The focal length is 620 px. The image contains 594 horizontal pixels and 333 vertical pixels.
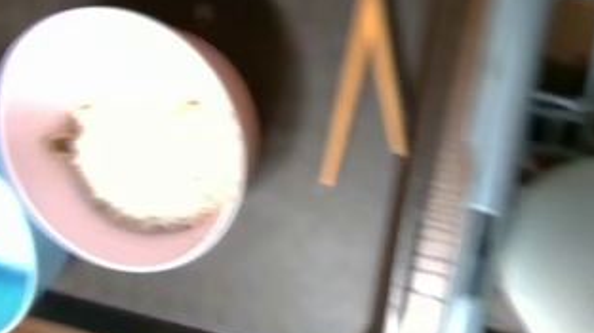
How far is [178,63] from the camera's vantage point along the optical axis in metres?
0.310

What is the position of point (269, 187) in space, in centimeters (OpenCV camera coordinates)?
(-1.3, 1.1, 31.9)

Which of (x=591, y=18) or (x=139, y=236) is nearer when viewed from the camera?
(x=591, y=18)

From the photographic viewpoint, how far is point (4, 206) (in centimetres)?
37.7

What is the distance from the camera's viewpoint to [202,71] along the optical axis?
0.874 ft

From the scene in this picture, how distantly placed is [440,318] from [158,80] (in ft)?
0.603

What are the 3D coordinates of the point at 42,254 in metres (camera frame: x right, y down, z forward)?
(-0.124, 0.044, 0.329)

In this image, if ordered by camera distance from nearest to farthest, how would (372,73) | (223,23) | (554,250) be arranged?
(554,250), (372,73), (223,23)

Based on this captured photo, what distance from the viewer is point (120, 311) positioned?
1.225ft

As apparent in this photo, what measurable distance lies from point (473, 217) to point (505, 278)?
0.150 ft

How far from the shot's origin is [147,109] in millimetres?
318

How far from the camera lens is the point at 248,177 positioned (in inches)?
12.24

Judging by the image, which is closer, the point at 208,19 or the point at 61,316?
the point at 208,19

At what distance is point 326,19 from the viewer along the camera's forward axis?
0.286 metres

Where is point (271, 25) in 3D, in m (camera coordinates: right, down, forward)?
(-0.011, -0.066, 0.296)

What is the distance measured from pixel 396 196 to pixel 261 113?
0.255 feet

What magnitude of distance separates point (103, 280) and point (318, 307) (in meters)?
0.128

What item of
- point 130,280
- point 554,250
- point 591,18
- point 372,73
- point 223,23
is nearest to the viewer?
point 554,250

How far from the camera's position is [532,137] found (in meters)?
0.259

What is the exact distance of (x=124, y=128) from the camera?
0.322 metres

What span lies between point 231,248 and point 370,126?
103mm

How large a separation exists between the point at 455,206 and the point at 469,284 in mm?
96

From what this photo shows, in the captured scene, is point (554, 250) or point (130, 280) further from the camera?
point (130, 280)
